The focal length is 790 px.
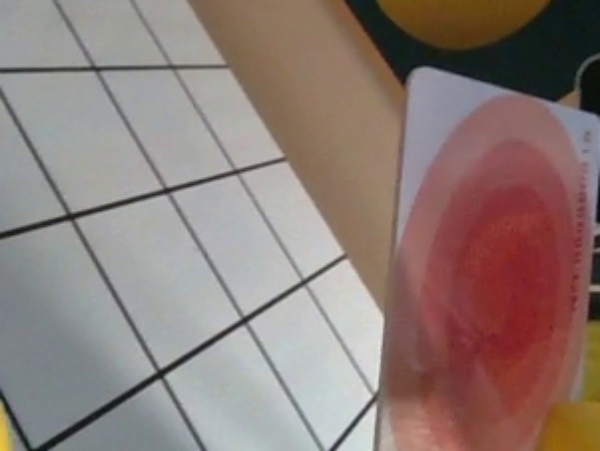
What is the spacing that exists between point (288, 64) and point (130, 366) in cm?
40.5

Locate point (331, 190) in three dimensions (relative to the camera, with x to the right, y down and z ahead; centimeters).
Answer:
(2.9, -3.4, 74.7)

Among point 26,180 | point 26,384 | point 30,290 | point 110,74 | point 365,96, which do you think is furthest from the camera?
point 365,96

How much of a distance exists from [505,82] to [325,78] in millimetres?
162

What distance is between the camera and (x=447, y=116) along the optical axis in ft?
0.30

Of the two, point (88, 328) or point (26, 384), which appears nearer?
point (26, 384)

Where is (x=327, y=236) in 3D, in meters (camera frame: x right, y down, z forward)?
(0.023, 0.008, 0.688)

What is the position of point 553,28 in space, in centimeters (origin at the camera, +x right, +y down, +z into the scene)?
(21.1, -16.5, 65.7)

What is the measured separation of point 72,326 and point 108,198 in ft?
0.33

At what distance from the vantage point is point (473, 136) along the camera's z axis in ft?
0.31

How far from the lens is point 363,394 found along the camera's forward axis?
598 mm

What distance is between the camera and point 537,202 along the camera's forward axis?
0.348 ft

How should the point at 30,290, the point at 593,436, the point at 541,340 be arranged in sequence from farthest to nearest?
the point at 30,290 → the point at 541,340 → the point at 593,436

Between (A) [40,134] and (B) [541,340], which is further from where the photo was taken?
(A) [40,134]

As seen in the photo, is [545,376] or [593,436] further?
[545,376]

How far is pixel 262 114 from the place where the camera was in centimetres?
76.1

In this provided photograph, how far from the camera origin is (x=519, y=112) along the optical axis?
0.10m

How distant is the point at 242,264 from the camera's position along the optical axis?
556 millimetres

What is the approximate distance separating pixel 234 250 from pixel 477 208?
0.47 metres

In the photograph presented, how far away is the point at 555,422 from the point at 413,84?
4.1 centimetres

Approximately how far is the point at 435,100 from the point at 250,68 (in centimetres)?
68.6

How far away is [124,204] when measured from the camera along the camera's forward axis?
484mm

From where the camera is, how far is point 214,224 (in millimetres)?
553
